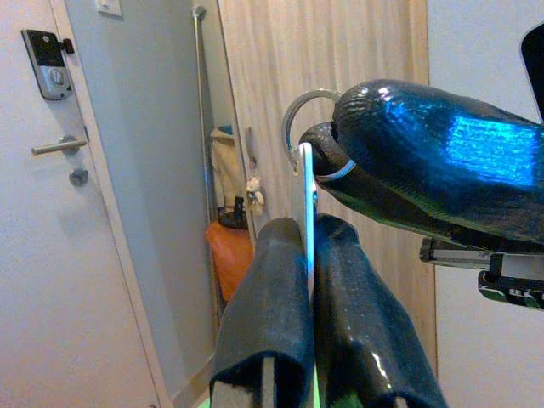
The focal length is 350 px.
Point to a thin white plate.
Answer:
(303, 205)

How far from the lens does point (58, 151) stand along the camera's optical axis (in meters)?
0.819

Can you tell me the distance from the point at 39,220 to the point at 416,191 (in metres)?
0.907

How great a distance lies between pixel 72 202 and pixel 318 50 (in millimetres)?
697

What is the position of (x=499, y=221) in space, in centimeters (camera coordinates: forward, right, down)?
(7.5, 4.9, 0.4)

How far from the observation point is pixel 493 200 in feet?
0.234

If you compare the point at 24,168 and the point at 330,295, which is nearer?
the point at 330,295

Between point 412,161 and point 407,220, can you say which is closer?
point 412,161

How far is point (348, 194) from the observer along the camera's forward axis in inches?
3.94

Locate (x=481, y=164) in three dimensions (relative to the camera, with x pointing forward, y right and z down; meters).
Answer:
(0.069, 0.042, -0.008)

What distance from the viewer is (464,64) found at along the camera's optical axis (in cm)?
56.3

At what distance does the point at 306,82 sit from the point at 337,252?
0.819m

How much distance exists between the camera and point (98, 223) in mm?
897

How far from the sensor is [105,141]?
0.915 meters

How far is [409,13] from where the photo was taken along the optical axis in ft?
2.201

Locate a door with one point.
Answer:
(59, 281)

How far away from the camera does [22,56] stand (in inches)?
29.68

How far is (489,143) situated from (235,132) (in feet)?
3.074

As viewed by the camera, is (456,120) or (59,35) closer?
(456,120)
